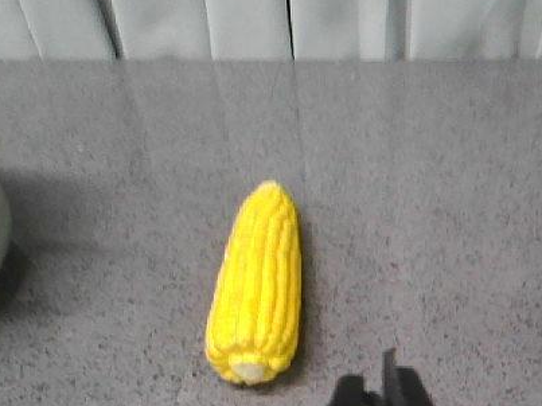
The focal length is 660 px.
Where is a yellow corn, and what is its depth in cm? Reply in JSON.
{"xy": [253, 324], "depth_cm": 35.8}
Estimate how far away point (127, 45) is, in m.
0.739
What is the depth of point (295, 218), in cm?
45.5
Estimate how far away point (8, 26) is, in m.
0.727
